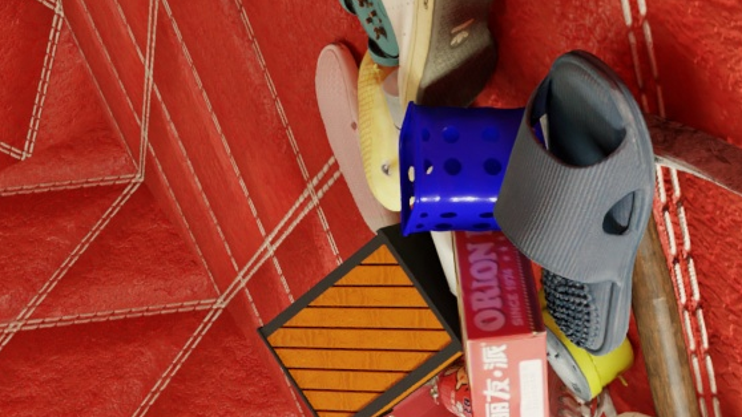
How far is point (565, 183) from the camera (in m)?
0.76
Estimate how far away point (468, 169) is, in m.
0.87
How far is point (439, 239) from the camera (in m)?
1.07
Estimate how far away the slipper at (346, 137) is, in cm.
129.2
